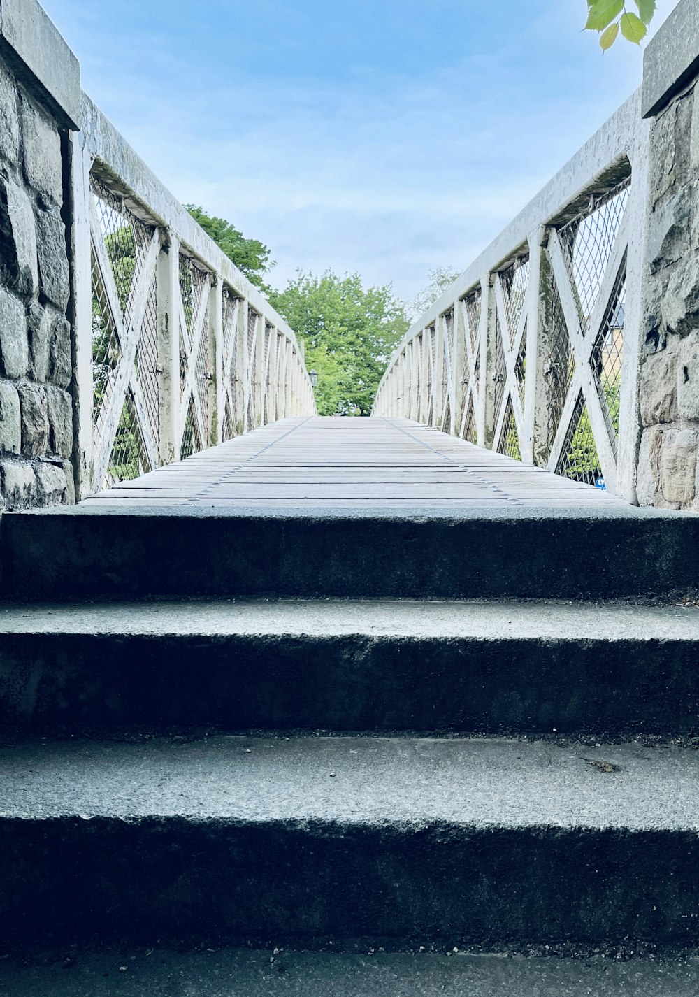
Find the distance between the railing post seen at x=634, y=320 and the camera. about 288.5 cm
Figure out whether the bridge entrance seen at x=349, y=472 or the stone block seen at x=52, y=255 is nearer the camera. the stone block
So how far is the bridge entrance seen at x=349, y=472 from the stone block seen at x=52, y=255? about 150.2 cm
